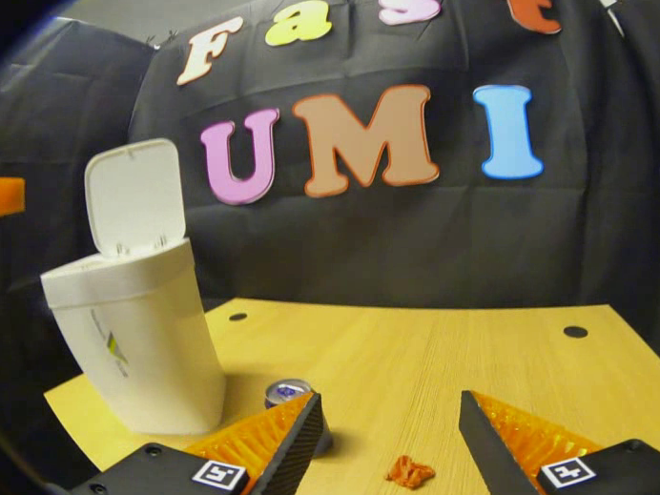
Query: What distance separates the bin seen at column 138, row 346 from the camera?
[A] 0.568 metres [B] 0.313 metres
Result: B
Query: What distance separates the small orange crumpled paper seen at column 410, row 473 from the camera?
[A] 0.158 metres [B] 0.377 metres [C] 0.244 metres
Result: C
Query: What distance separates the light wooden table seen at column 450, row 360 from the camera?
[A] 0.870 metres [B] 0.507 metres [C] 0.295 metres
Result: B
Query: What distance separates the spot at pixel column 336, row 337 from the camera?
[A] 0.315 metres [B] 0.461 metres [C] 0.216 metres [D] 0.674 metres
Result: D
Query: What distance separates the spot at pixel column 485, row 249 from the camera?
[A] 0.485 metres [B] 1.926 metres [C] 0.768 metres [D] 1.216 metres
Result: C
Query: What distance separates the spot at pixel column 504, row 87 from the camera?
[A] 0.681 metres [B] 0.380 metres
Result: A
